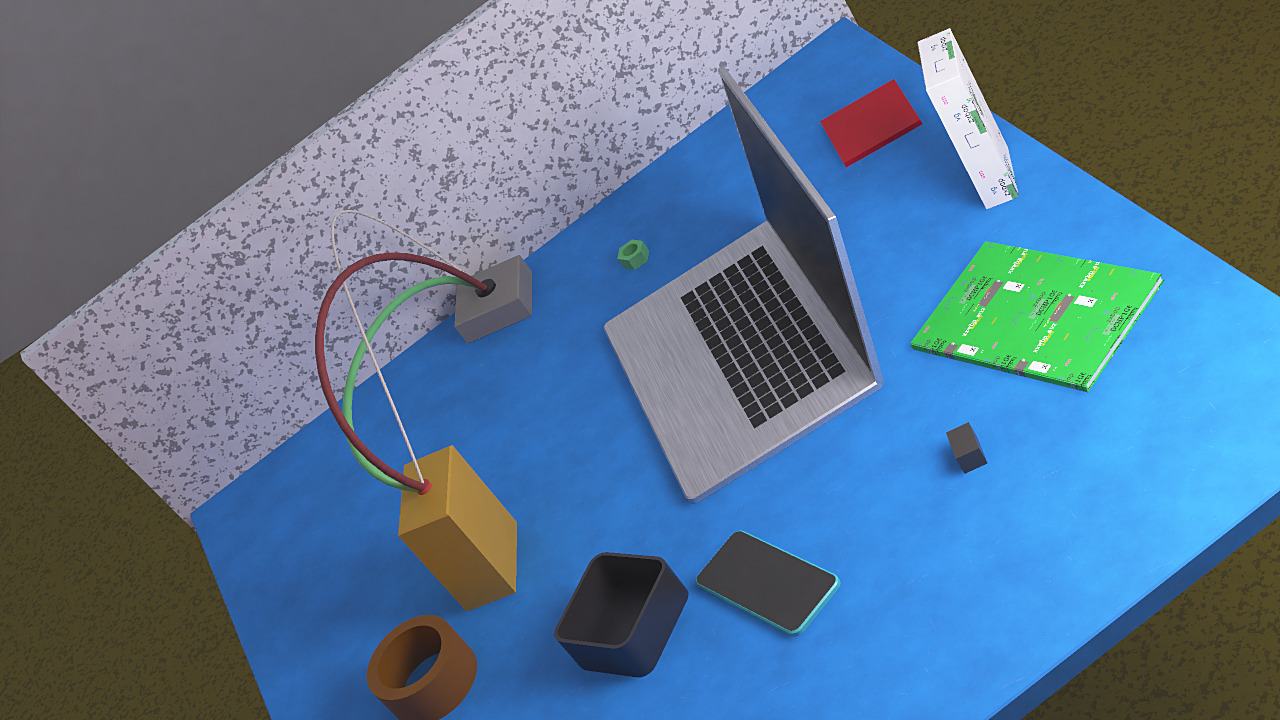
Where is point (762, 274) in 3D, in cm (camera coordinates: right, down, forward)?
(13.7, -9.6, 213.6)

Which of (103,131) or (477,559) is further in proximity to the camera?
(103,131)

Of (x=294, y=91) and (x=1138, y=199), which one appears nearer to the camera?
(x=1138, y=199)

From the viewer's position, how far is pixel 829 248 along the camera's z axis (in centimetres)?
186.0

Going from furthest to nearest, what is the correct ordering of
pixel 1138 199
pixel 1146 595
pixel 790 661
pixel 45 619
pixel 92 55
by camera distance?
pixel 92 55, pixel 45 619, pixel 1138 199, pixel 790 661, pixel 1146 595

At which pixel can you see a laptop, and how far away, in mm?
(751, 330), 2077 mm

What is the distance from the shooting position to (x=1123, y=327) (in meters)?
1.819

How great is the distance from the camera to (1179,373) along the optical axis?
1.759 metres

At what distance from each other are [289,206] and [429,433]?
1.031 ft

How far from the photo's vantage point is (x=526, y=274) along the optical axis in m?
2.356

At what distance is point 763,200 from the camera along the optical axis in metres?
2.154

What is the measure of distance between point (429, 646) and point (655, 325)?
45.2cm

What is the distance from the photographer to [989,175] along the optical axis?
2.014 meters

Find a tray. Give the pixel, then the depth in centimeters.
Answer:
(622, 614), 189.2 centimeters

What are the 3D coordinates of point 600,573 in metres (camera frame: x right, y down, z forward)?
(-0.039, 0.213, 1.903)

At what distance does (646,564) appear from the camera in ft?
6.133

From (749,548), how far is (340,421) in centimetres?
41.5

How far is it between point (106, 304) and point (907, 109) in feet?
3.144

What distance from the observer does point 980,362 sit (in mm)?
1884
